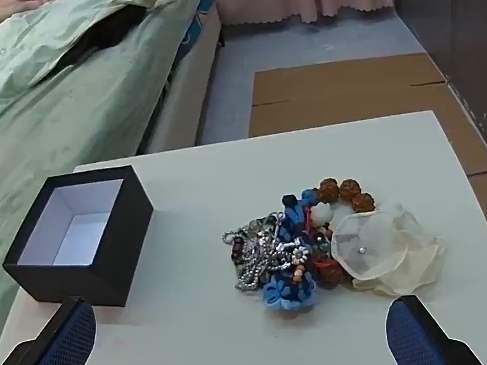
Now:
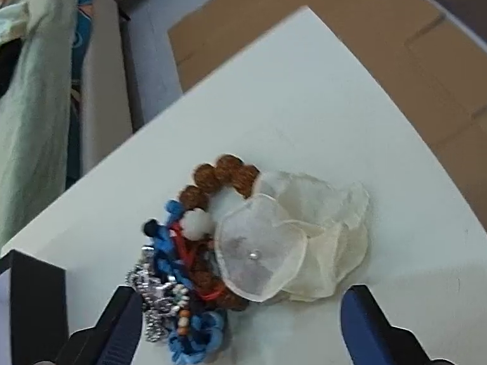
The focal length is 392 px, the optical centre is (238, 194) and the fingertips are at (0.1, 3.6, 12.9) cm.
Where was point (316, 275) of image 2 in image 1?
[403, 278]
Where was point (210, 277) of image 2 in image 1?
[321, 253]
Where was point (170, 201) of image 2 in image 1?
[306, 191]
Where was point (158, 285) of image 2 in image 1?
[280, 242]
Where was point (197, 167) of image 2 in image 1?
[325, 179]
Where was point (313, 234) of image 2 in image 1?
[413, 249]
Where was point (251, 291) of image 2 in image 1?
[355, 271]
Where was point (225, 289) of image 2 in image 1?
[334, 264]
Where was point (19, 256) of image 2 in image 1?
[132, 175]
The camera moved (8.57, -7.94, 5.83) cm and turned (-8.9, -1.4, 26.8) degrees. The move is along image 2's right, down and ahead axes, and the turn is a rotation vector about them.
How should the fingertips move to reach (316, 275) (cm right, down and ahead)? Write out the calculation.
Same point in image 1: (403, 278)
Lens distortion: large, but it mostly cancels out here
Without the rotation = (403, 278) rotated by (8.9, 1.4, -26.8) degrees = (420, 133)
Disparity in y = 133 − 275 = -142 px
Pixels from centre = 133 − 194 = -61 px
Depth = (focal length × move down − pixels from centre × move ahead) ÷ disparity = (392 × (-7.94) − (-61) × 5.83) ÷ (-142) = (-3112.48 − (-355.63)) ÷ (-142) = -2756.85 ÷ (-142) = 19.4 cm
Right of the camera ≈ 4.0 cm
Down from the camera ≈ 4.1 cm
From the fingertips = (right, down, depth) − fingertips = (4.0, 4.1, 19.4) − (0.1, 3.6, 12.9) = (3.9, 0.5, 6.5) cm
Between the fingers? no
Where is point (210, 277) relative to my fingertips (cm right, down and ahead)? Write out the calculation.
Same point in image 1: (321, 253)
Lens distortion: small
Without the rotation = (321, 253) rotated by (8.9, 1.4, -26.8) degrees = (334, 148)
Disparity in y = 148 − 277 = -129 px
Pixels from centre = 148 − 194 = -46 px
Depth = (focal length × move down − pixels from centre × move ahead) ÷ disparity = (392 × (-7.94) − (-46) × 5.83) ÷ (-129) = (-3112.48 − (-268.18)) ÷ (-129) = -2844.3 ÷ (-129) = 22.0 cm
Right of the camera = (x − centre x) × depth ÷ focal length = (210 − 238) × 22.0 ÷ 392 = -1.6 cm
Down from the camera = (y − centre y) × depth ÷ focal length = (277 − 194) × 22.0 ÷ 392 = 4.7 cm
From the fingertips = (right, down, depth) − fingertips = (-1.6, 4.7, 22.0) − (0.1, 3.6, 12.9) = (-1.7, 1.1, 9.1) cm
Between the fingers? no
